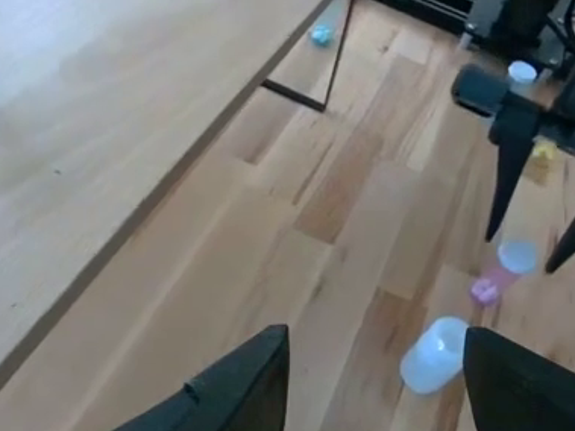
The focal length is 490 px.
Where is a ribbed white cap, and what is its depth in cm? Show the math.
Location: (515, 252)
Opposite edges: (498, 257), (536, 257)
Size in the image = 536 - 498 = 38 px
Actual size ~ 2.8 cm
Distance from the camera = focal length * actual size / size in the image = 490 * 2.8 / 38 = 36.1 cm
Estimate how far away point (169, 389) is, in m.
0.311
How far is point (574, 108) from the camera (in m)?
0.306
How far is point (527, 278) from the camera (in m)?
0.423
